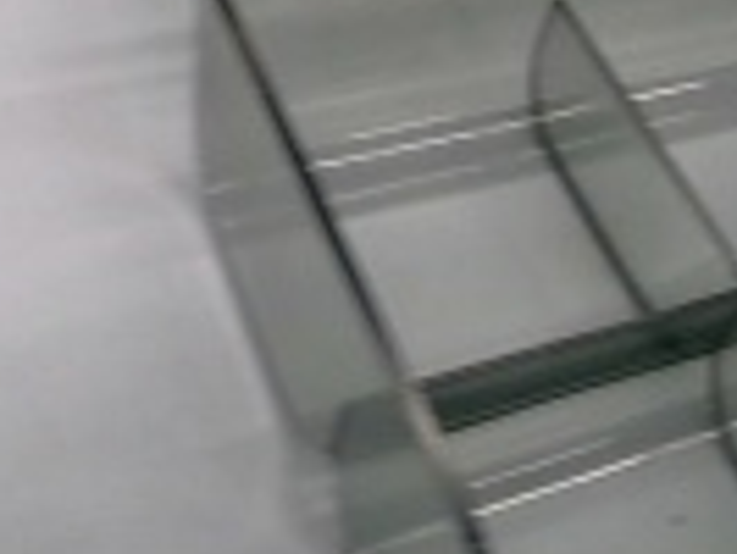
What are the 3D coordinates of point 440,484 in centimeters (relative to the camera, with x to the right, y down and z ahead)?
(0.7, 2.1, 12.1)

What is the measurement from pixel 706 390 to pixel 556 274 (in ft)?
0.098

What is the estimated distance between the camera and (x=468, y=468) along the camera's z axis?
0.171 metres

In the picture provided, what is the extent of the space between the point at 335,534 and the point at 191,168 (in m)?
0.065

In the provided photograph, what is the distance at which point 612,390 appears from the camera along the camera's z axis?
179mm

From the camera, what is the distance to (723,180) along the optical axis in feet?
0.689

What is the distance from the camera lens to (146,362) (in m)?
0.175

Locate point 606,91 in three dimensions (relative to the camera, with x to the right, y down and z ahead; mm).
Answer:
(37, -29, 184)

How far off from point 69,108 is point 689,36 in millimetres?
111

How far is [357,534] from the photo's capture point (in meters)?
0.159

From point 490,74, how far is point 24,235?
81mm

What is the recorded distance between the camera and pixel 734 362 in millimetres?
172

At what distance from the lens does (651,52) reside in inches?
8.61

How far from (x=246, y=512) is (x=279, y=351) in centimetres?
2.3

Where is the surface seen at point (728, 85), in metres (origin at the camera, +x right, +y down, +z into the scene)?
(0.067, -0.035, 0.222)

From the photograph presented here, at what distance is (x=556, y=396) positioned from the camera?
17.0cm

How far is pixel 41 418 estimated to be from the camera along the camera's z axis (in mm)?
168
